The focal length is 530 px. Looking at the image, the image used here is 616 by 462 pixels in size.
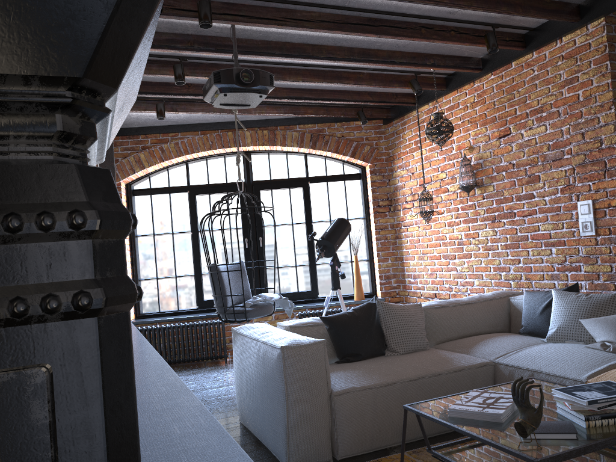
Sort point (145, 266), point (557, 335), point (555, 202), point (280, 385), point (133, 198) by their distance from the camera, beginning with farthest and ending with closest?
point (145, 266) → point (133, 198) → point (555, 202) → point (557, 335) → point (280, 385)

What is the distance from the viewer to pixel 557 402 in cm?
210

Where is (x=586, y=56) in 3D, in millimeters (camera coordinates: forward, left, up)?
(3833, -1999, 1276)

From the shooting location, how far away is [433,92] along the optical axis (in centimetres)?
542

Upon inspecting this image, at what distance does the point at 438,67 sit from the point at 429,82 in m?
0.59

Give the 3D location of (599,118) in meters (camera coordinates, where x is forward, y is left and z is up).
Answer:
(3.78, -2.06, 0.82)

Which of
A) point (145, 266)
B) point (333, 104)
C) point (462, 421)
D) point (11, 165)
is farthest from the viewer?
point (145, 266)

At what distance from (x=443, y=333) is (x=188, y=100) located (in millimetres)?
3249

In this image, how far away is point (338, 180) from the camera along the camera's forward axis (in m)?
6.61

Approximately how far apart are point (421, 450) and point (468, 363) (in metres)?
0.66

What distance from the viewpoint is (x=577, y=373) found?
2789 mm

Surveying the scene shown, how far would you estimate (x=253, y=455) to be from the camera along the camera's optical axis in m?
3.02

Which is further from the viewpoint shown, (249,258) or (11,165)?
(249,258)

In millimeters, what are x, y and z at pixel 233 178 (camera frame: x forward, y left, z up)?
(43984, 6175, 4625)

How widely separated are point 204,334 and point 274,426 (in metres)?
3.16

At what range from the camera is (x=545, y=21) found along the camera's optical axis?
408 cm

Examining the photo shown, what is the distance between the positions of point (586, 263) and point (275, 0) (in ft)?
9.45

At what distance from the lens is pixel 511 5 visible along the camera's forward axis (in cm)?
356

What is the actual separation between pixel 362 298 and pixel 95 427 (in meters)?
6.15

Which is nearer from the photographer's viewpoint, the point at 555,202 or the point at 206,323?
the point at 555,202

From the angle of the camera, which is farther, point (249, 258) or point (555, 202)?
point (249, 258)

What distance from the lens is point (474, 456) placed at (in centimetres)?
226

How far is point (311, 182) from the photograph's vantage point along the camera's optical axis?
658 centimetres
